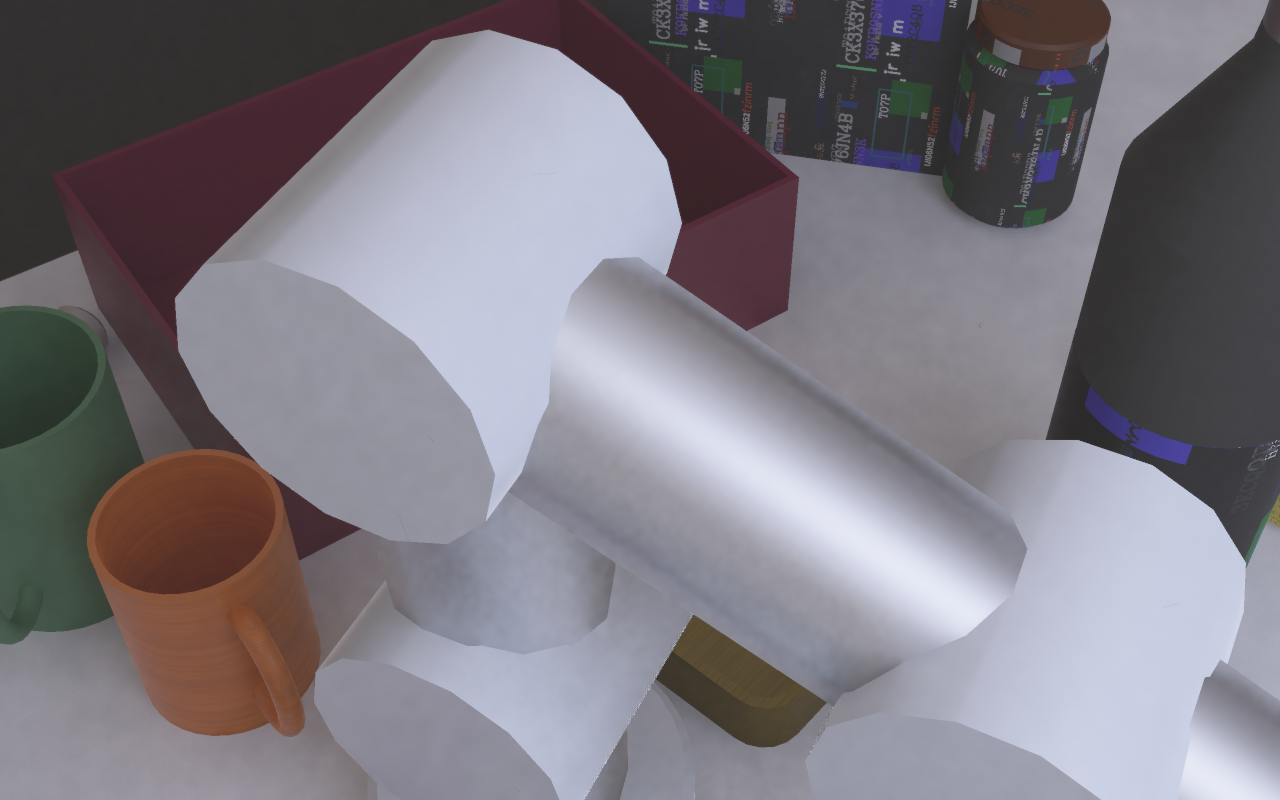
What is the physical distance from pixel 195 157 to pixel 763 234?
285 millimetres

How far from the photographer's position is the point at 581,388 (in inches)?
15.71

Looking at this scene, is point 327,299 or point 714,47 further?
point 714,47

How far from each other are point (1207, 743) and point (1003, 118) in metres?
0.458

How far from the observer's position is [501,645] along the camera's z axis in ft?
1.592

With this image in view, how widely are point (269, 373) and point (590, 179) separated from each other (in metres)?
0.095

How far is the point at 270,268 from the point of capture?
37.0 cm

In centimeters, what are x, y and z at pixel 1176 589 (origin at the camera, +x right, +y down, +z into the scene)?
(14.2, 5.0, 42.6)

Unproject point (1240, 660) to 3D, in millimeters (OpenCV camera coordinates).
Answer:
(253, 110, 677)

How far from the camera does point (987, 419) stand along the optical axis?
30.33 inches

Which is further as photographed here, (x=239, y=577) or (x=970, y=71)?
(x=970, y=71)

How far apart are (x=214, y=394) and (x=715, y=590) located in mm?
141

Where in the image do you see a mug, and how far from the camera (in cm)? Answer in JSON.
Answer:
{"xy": [212, 629], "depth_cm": 60.3}

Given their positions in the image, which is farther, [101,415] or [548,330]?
[101,415]

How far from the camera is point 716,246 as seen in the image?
75.4cm

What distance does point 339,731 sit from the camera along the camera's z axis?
0.533 m

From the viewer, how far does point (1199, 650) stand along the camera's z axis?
1.399 ft

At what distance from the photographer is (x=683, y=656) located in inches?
25.39
